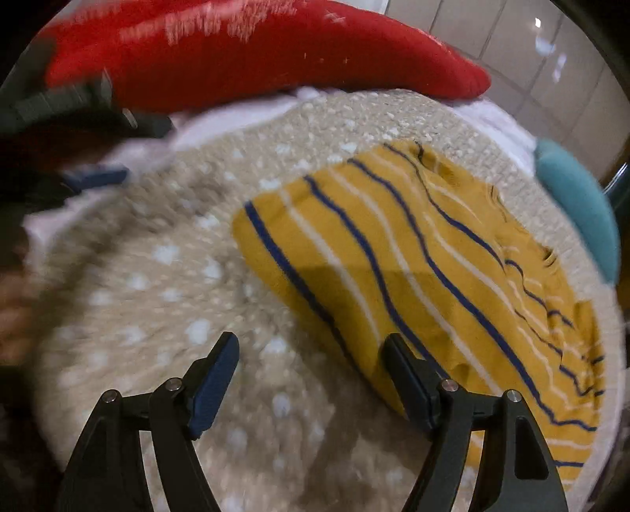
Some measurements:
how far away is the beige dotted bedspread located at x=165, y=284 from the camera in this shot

Roughly 0.130 metres from the viewpoint.

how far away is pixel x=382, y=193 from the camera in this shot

Roughly 0.147 metres from the viewpoint.

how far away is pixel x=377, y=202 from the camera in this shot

Roughly 0.143 metres from the viewpoint.

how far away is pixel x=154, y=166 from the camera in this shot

Roughly 0.180 metres from the viewpoint.

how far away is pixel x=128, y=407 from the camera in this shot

Roughly 0.056 metres from the viewpoint.

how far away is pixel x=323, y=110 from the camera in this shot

Roughly 0.241 metres from the viewpoint.

